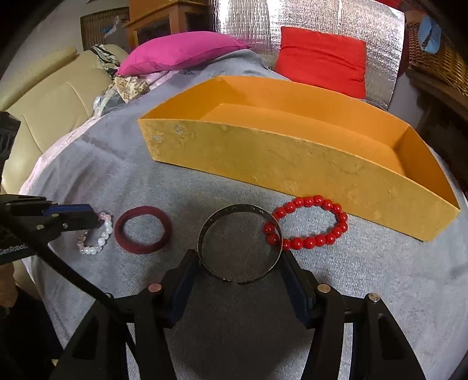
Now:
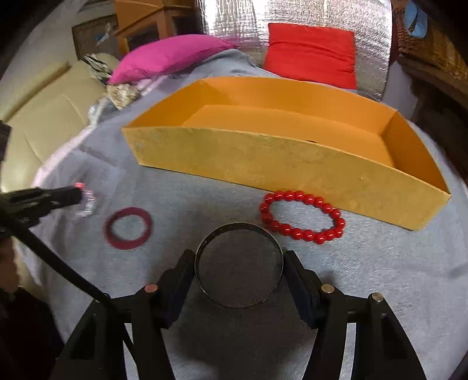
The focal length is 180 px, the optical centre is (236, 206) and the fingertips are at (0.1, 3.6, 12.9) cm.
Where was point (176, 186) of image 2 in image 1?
[194, 184]
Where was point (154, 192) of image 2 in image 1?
[172, 190]
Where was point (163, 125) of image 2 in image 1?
[183, 118]
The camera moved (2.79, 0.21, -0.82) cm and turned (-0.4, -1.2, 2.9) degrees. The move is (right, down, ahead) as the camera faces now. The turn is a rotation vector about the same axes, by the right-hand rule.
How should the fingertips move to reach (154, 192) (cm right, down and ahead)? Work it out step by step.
In image 1: (172, 190)
Lens distortion: too large to triangulate
Estimated depth ≈ 18.4 cm
Right of the camera ≈ -9.1 cm
Down from the camera ≈ -1.6 cm
From the fingertips = (right, down, depth) - fingertips = (-9.1, -1.6, 18.4) - (0.1, 3.6, 12.9) = (-9.2, -5.2, 5.5) cm
Between the fingers? no
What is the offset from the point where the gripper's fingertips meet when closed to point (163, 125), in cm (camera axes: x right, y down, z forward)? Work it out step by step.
In image 1: (183, 118)
Lens distortion: too large to triangulate
Estimated depth ≈ 24.1 cm
Right of the camera ≈ -11.3 cm
Down from the camera ≈ -12.5 cm
From the fingertips = (right, down, depth) - fingertips = (-11.3, -12.5, 24.1) - (0.1, 3.6, 12.9) = (-11.4, -16.1, 11.2) cm
Between the fingers? no
